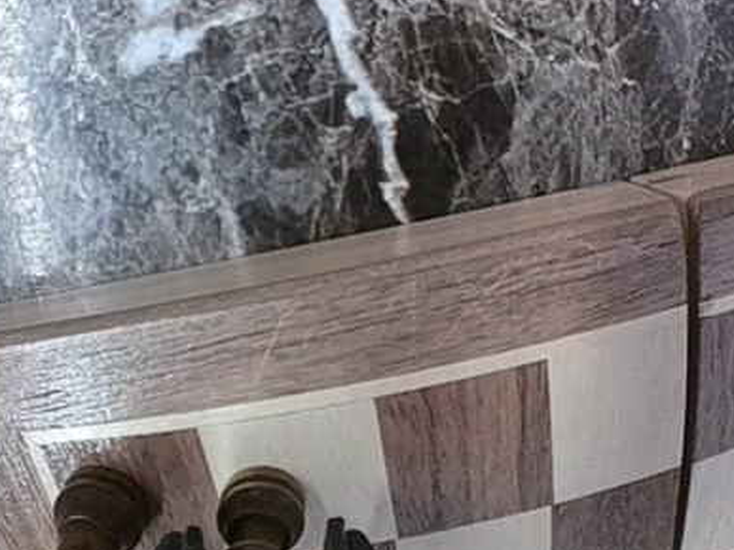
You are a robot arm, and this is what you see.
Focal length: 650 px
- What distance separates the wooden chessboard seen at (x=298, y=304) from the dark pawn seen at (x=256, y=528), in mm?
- 37 mm
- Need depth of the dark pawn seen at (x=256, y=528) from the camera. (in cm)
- 9.9 cm
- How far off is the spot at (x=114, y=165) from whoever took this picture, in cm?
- 11.6 cm
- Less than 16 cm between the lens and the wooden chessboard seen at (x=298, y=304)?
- Yes
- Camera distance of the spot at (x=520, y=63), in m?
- 0.118 m
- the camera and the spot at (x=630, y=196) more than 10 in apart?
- No
